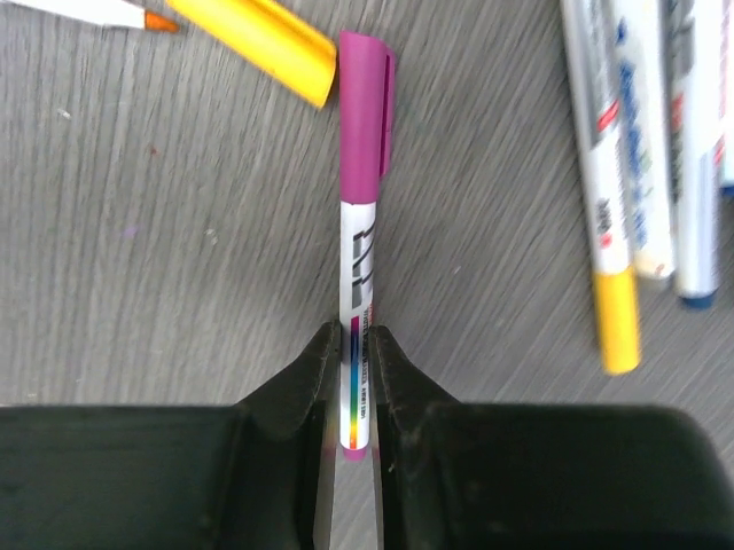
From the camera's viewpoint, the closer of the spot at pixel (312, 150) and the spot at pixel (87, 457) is the spot at pixel (87, 457).
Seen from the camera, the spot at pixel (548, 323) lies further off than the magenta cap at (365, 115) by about 49 millimetres.
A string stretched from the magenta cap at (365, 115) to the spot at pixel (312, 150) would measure 22 millimetres.
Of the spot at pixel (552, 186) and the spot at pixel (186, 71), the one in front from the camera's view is the spot at pixel (186, 71).
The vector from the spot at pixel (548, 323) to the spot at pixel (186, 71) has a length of 137 millimetres.
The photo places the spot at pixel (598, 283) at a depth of 143 millimetres.
